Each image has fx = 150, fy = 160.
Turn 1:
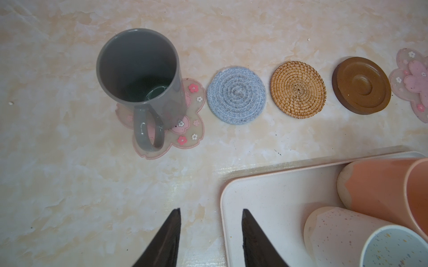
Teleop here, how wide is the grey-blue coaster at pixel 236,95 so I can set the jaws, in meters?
Probably around 0.105 m.

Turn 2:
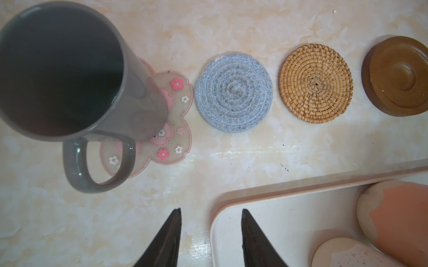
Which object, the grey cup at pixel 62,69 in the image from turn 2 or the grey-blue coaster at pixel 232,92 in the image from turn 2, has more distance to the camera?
I think the grey-blue coaster.

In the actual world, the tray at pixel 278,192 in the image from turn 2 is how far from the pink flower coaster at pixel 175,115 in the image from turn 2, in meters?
About 0.170 m apart.

